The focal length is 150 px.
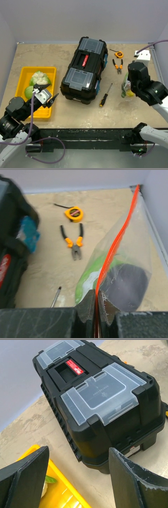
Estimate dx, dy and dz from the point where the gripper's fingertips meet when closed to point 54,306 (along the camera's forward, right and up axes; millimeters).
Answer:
(286, -93, -107)

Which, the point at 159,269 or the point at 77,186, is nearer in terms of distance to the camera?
the point at 159,269

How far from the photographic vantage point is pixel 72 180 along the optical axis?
0.610 metres

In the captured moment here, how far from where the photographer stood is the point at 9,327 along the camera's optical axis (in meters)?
0.032

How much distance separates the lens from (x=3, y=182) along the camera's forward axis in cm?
34.4

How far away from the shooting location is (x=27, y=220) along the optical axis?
1.252 feet

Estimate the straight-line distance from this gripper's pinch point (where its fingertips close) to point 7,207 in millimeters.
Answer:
290

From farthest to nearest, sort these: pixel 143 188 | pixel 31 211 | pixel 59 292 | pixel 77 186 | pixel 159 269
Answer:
pixel 143 188
pixel 77 186
pixel 159 269
pixel 59 292
pixel 31 211

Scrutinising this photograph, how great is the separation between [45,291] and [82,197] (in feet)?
1.274

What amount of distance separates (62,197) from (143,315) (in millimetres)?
635

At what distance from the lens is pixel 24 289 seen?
45.0cm

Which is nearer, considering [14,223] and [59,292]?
[14,223]

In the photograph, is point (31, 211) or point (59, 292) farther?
point (59, 292)

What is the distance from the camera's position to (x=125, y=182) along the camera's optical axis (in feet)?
2.114

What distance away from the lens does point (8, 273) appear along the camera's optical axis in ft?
1.126

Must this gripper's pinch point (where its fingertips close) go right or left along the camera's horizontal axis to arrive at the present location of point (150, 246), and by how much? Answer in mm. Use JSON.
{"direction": "right", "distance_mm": 226}

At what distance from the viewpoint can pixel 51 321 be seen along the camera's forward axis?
3.3 cm

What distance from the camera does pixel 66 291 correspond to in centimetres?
45.0

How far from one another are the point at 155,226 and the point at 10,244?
1.773 feet

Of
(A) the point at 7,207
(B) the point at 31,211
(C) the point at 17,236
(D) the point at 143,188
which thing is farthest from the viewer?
(D) the point at 143,188

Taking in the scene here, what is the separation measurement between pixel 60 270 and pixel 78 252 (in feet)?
0.265

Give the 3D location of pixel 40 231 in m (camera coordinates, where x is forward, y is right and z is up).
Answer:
(0.540, -0.147, 0.079)

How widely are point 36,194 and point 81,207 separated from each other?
184 millimetres

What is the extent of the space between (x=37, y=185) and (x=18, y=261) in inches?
14.59

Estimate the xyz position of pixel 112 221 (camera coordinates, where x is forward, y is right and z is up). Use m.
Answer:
(0.568, 0.109, 0.121)

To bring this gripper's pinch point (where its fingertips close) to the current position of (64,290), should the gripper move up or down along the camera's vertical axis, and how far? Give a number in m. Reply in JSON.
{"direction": "down", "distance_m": 0.068}

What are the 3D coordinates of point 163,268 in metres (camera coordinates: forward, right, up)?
(0.490, 0.269, -0.048)
